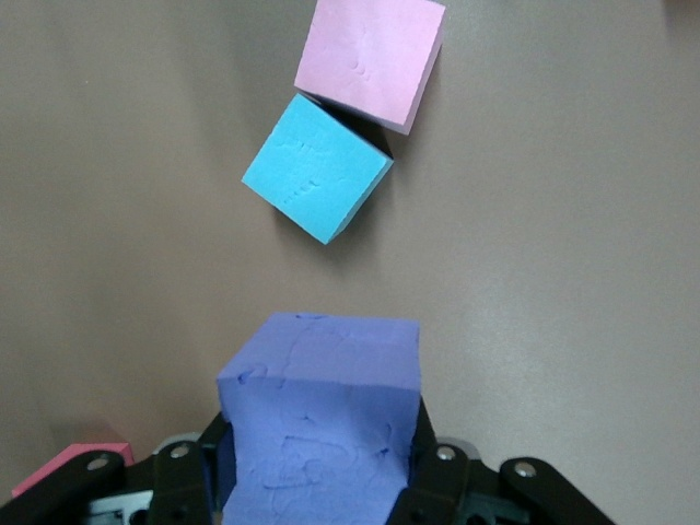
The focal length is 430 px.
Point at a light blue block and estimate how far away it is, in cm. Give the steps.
Location: (315, 165)
Edge pixels: (267, 137), (361, 204)
Apparent size = √((361 − 267)² + (204 − 137)²) = 115 px
Real size ≈ 6.3 cm
Distance from the camera = focal length × real size ÷ apparent size = 430 × 6.3 ÷ 115 = 23.6 cm
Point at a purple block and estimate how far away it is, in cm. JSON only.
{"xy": [322, 416], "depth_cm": 12.3}
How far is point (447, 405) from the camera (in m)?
0.316
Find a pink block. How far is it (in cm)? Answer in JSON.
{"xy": [370, 60], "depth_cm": 21.5}
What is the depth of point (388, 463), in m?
0.123
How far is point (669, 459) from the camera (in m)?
0.298
